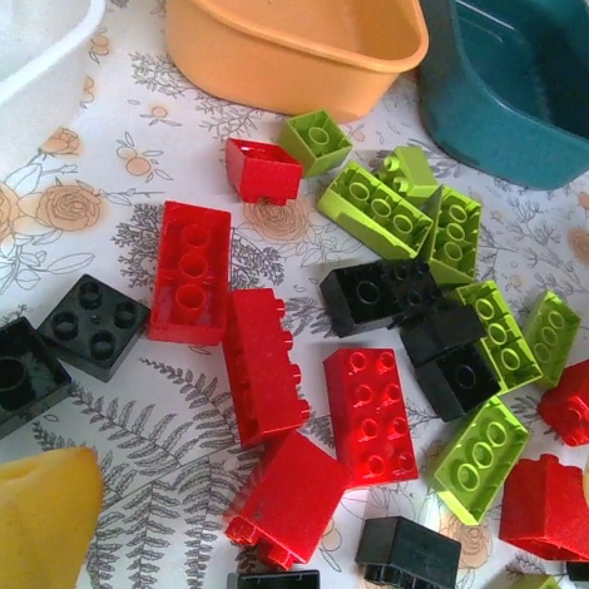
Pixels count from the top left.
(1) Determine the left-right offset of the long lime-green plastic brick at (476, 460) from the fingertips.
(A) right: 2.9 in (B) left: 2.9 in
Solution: A
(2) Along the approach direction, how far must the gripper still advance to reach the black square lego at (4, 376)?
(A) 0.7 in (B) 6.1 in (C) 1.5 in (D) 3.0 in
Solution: D
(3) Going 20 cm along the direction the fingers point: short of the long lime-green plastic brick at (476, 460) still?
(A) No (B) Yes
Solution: A
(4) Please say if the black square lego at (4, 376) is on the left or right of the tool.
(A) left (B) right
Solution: A
